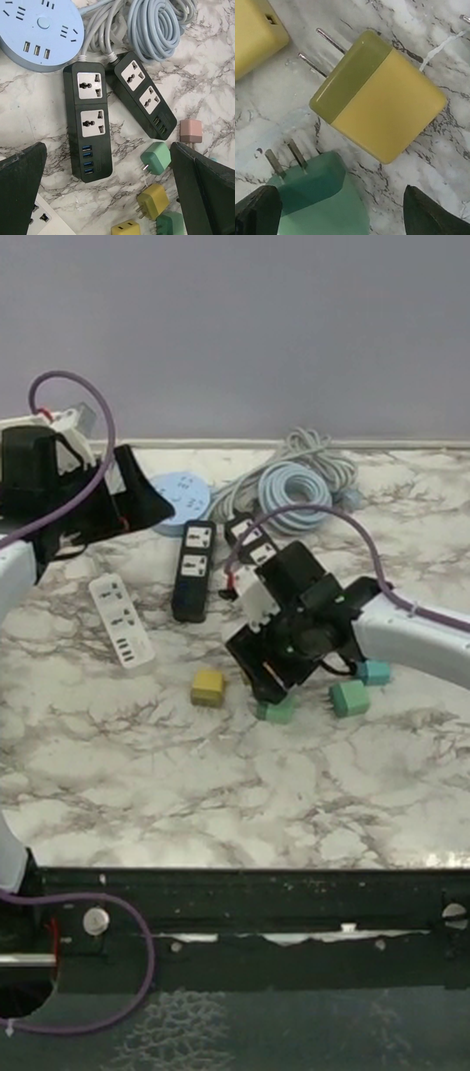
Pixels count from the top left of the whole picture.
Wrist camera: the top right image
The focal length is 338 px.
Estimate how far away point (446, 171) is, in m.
0.17
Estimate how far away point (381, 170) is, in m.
0.18
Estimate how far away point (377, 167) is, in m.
0.18
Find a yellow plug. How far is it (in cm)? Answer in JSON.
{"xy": [378, 94], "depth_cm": 13.6}
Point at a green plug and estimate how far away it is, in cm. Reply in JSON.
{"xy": [322, 212], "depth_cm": 15.8}
